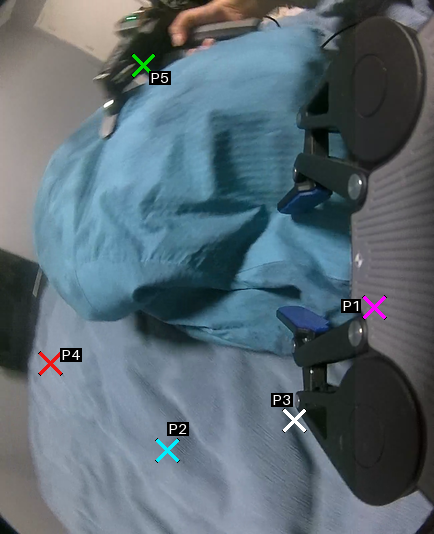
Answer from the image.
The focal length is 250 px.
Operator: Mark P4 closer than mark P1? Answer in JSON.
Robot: {"answer": false}
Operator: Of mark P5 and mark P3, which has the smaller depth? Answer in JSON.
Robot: {"answer": "mark P3"}
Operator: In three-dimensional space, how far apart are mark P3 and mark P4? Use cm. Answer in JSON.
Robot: {"answer_cm": 69.6}
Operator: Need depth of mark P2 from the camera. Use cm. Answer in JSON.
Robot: {"answer_cm": 19.8}
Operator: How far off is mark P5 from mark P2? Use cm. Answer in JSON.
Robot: {"answer_cm": 43.5}
